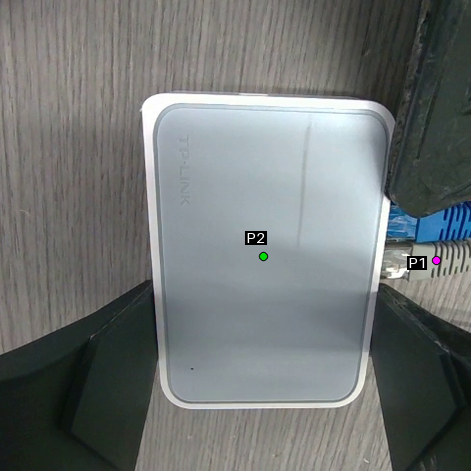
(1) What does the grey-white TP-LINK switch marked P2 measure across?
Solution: Maybe 6.8 cm.
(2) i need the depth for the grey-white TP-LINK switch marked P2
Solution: Depth: 12.5 cm.
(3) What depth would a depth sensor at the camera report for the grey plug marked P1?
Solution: Maybe 13.6 cm.
